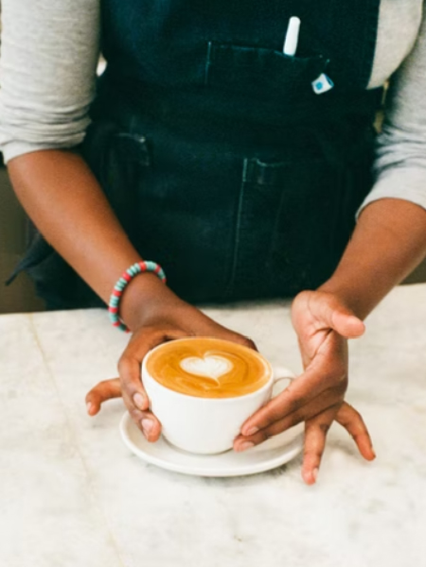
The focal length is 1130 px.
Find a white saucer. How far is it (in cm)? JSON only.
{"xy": [215, 462], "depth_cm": 90.4}
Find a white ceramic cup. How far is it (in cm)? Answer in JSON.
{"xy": [204, 413], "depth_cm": 87.3}
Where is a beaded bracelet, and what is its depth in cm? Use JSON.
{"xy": [123, 285], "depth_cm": 109.2}
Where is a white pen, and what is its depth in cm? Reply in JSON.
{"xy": [292, 37], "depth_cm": 110.4}
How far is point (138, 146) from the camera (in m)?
1.21
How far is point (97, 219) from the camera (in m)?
1.14
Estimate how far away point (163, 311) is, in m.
1.04
